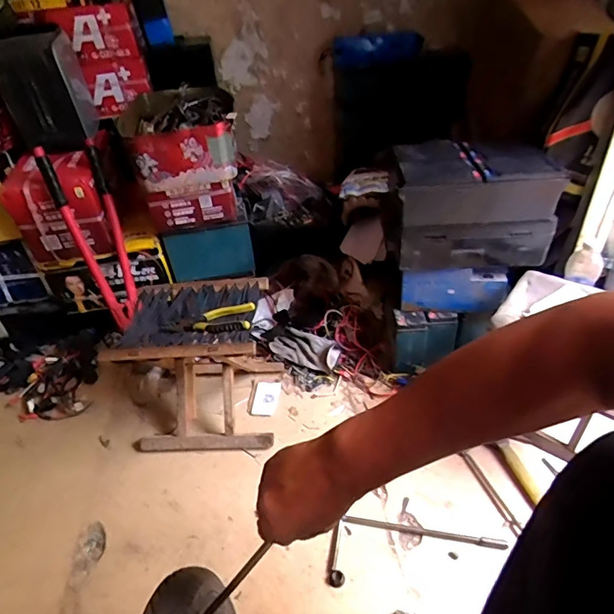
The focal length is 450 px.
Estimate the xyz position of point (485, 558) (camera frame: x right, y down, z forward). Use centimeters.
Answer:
(32.1, 45.2, 81.3)

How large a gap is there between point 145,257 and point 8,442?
0.557 meters

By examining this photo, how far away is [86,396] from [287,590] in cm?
71.2

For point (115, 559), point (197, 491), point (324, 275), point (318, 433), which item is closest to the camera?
point (115, 559)

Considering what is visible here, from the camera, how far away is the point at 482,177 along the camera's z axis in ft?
2.970

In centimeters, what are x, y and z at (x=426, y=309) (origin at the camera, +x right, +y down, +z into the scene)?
(29.4, 0.7, 110.9)

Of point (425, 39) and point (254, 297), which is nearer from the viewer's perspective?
point (254, 297)

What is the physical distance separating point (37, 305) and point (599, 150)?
1.506 meters

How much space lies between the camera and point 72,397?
45.93 inches

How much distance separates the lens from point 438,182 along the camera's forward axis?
89.2cm

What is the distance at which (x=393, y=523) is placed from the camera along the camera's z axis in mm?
870

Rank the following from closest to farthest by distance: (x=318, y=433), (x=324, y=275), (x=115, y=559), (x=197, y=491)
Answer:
(x=115, y=559) → (x=197, y=491) → (x=318, y=433) → (x=324, y=275)

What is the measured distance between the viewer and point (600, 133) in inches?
39.75

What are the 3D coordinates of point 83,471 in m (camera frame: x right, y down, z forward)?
(-0.506, 0.371, 1.022)

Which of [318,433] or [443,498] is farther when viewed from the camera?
[318,433]

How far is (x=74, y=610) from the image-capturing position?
0.791 metres

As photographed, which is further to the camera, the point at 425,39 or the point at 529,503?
the point at 425,39

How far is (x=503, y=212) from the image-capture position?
0.953 metres

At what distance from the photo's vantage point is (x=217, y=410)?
3.588ft

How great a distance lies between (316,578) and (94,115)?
1247 mm

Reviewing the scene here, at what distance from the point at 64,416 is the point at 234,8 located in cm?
123.8

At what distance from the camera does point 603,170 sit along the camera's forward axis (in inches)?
40.76

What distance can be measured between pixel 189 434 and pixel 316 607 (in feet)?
1.454
